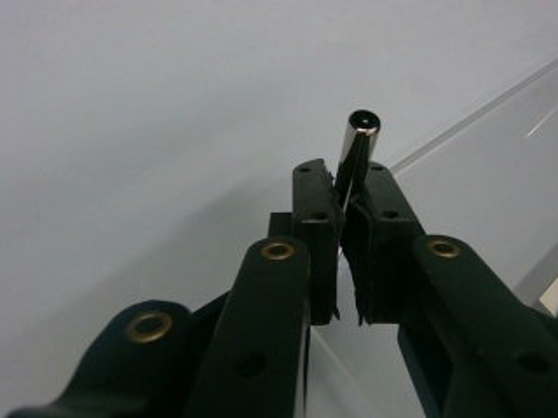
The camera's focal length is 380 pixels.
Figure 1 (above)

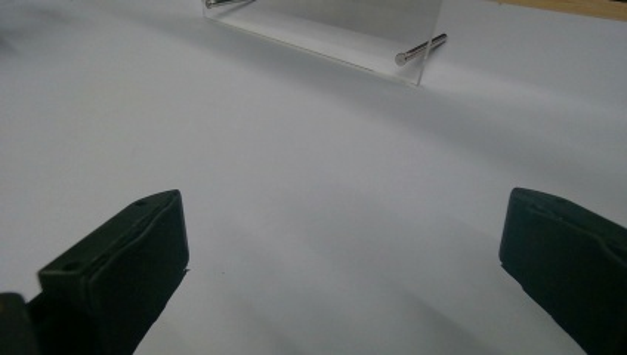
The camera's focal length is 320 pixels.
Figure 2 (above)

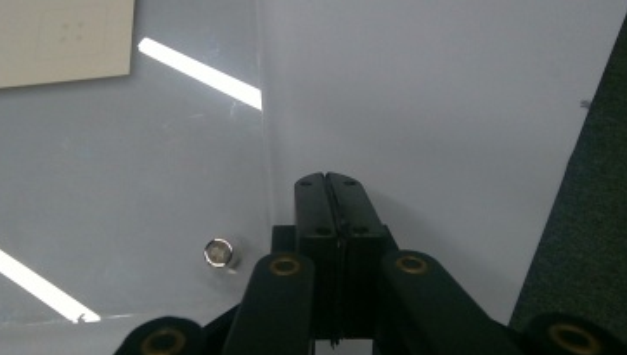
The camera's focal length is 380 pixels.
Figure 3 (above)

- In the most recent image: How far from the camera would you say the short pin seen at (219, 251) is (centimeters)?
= 12.0
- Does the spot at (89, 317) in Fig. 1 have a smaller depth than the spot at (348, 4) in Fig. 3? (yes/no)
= yes
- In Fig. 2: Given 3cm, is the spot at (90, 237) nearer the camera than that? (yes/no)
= no
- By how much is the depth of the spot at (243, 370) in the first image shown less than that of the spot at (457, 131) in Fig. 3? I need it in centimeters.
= 8.2
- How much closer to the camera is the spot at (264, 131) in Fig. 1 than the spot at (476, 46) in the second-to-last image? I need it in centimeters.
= 10.1
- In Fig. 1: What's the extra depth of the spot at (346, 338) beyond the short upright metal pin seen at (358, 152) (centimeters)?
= 2.9
